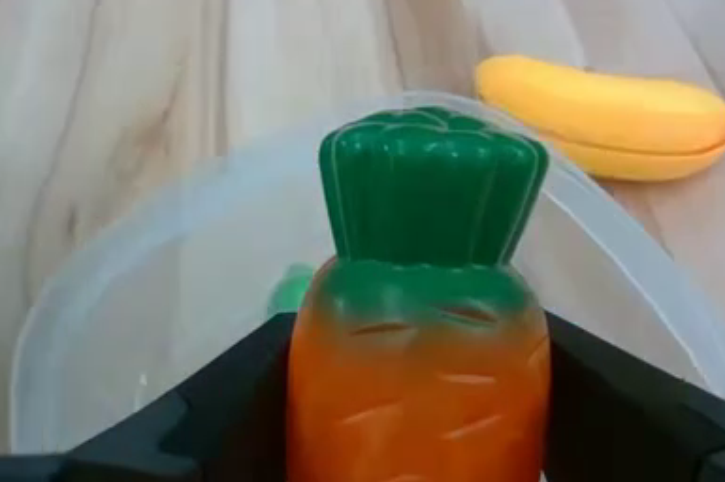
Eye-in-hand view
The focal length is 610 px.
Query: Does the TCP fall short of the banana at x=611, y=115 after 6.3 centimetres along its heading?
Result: yes
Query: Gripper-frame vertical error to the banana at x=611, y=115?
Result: 2.1 centimetres up
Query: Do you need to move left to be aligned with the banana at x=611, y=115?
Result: no
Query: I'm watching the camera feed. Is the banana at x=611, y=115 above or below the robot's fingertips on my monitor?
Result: above
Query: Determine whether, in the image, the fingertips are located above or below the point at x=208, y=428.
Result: above
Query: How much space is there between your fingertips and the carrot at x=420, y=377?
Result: 3.3 centimetres
